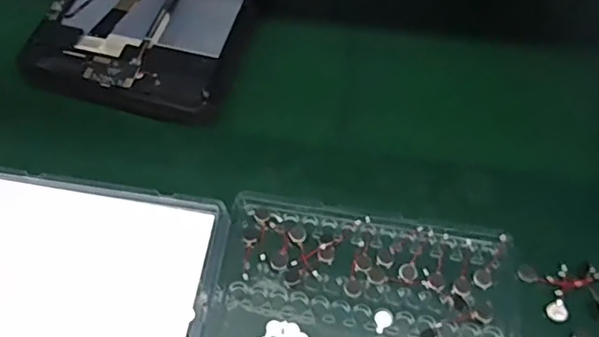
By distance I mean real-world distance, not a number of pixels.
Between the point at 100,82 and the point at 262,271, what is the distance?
0.578 ft

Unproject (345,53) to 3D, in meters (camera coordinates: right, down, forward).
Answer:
(0.034, -0.089, 0.440)

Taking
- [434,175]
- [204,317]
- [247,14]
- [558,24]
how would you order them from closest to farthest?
[204,317], [434,175], [247,14], [558,24]

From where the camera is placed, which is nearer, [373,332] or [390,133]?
[373,332]

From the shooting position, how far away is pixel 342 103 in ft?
1.374

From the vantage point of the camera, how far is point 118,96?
38.8 cm

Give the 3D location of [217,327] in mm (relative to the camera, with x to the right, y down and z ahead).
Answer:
(-46, 88, 315)

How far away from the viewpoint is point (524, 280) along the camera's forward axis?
34.8 cm

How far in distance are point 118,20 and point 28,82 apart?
0.268ft

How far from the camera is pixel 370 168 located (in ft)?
1.288

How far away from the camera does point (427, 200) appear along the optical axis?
378 millimetres

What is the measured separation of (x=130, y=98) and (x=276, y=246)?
0.490ft

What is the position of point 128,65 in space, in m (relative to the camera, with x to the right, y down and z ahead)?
(-0.123, -0.074, 0.393)

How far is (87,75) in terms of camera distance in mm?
386

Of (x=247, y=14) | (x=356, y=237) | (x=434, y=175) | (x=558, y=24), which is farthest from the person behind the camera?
(x=558, y=24)

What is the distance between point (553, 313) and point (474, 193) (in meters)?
0.083

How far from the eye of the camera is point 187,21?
42.4cm

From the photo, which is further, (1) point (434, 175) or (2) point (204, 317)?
(1) point (434, 175)

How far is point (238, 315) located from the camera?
0.321m

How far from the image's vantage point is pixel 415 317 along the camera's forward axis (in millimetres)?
332

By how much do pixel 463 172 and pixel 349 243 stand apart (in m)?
0.096

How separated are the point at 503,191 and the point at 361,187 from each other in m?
0.090

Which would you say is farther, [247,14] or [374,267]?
[247,14]
